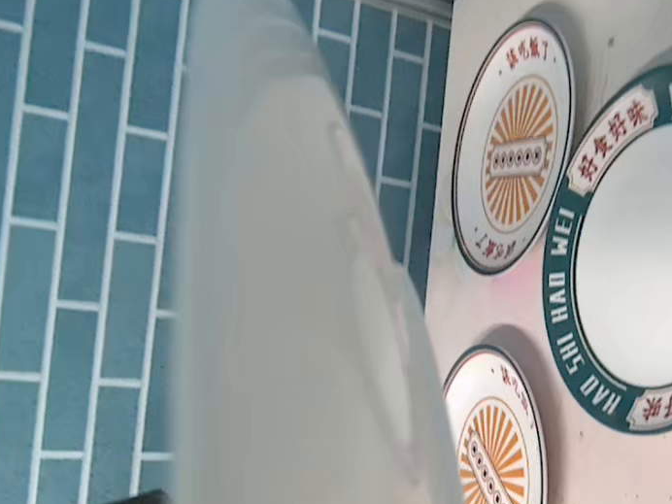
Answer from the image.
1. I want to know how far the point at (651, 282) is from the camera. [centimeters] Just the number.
33.6
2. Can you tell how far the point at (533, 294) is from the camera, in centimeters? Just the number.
45.2
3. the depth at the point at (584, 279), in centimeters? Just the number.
38.4
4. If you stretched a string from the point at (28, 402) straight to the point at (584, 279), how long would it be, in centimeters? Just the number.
47.9
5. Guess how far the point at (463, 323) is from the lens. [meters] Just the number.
0.555
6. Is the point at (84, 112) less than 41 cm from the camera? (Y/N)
N.
